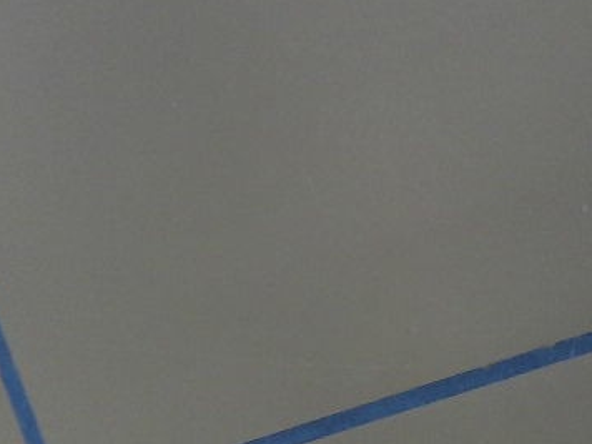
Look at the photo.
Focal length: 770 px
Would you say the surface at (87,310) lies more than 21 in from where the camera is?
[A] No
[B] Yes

A

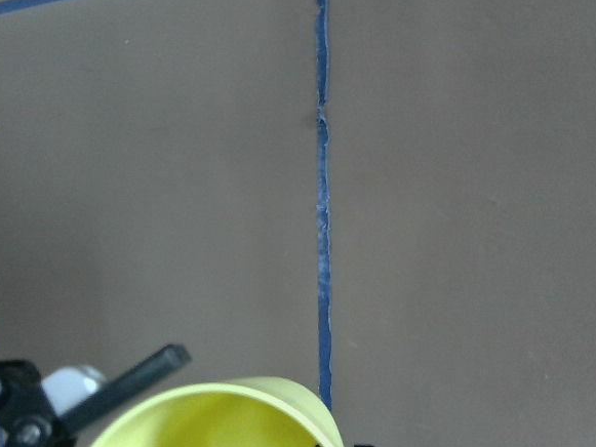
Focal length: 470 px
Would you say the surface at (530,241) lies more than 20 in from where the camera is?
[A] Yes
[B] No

B

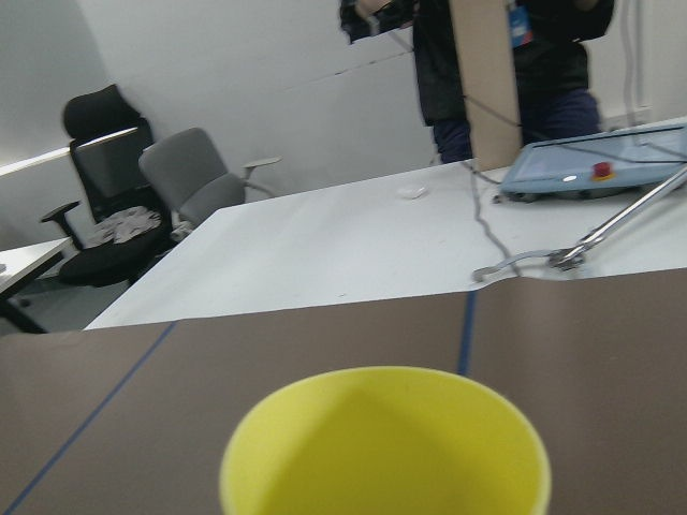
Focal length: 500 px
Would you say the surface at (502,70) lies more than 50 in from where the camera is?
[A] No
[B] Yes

A

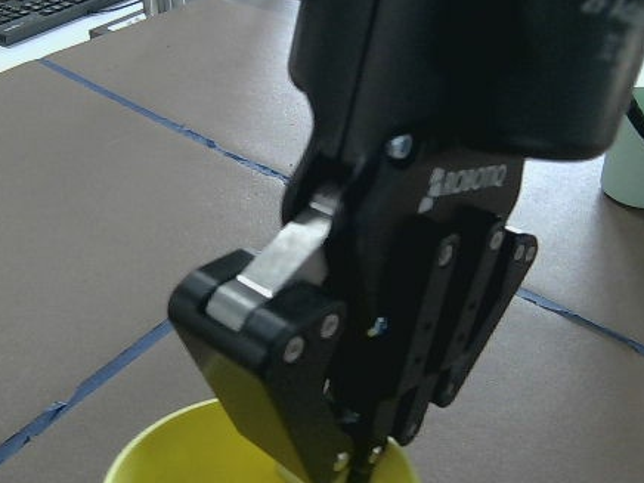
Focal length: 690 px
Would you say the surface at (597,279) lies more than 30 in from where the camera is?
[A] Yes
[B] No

B

